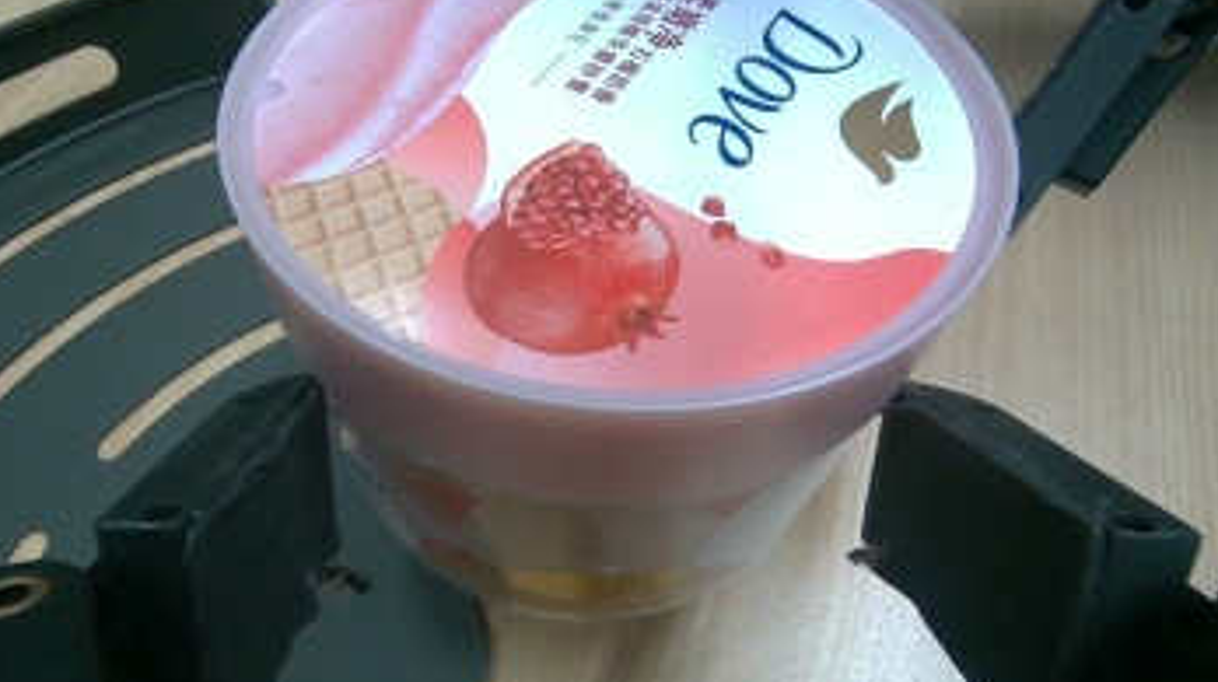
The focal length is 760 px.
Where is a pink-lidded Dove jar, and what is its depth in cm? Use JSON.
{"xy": [628, 197], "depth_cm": 7.6}
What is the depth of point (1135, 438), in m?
0.18
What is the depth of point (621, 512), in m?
0.08
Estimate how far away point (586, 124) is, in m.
0.08
